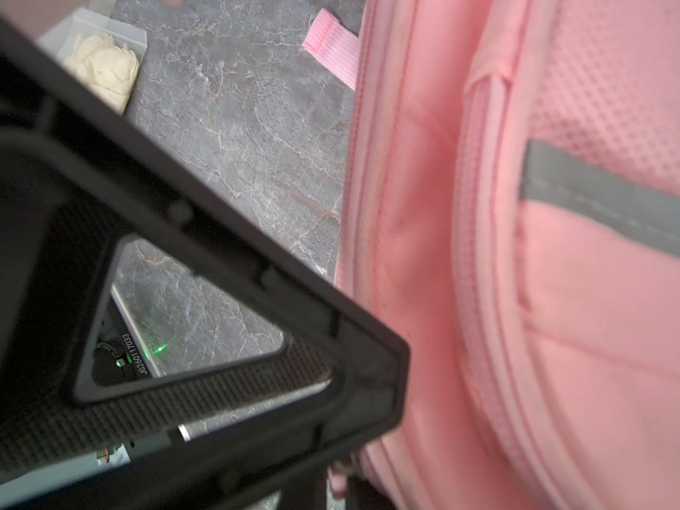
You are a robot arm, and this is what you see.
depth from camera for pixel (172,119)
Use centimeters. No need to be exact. 29 centimeters
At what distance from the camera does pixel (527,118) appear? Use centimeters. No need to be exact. 6 centimeters
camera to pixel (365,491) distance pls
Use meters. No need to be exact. 0.07 meters
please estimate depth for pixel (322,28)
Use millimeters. 220 millimeters
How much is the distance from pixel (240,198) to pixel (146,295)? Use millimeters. 152 millimeters
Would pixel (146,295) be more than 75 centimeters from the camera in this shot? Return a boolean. False
